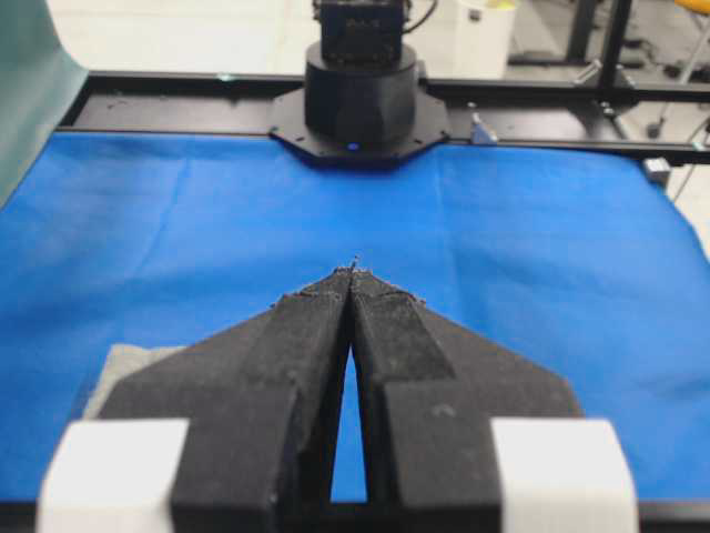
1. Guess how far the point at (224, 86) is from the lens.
904 millimeters
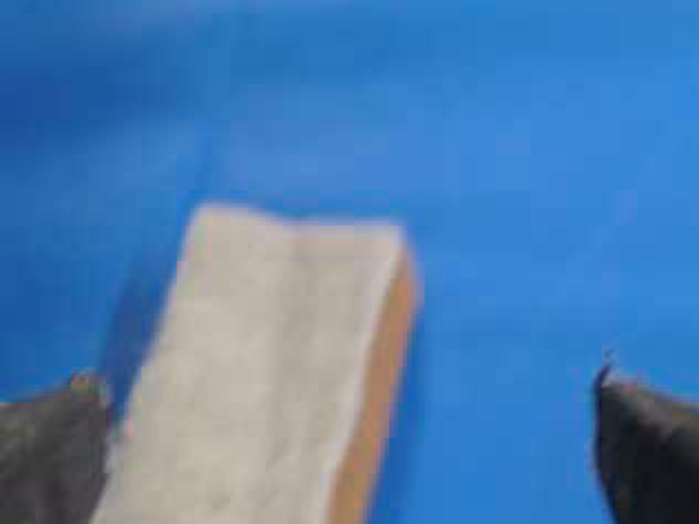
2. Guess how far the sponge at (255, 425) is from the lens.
308 millimeters
